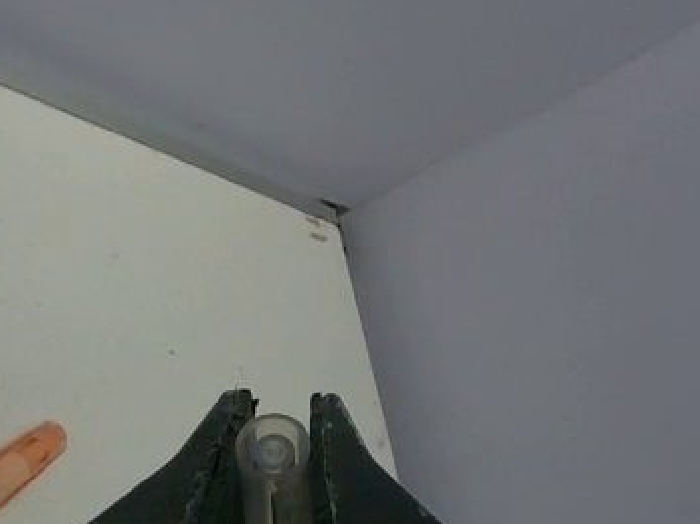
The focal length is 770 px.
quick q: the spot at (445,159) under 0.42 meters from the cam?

No.

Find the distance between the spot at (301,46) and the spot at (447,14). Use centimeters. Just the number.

12.5

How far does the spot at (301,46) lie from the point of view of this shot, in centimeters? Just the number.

64.1

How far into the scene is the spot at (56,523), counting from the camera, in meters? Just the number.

0.443

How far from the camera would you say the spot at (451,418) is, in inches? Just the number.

31.9

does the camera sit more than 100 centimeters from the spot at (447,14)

No.

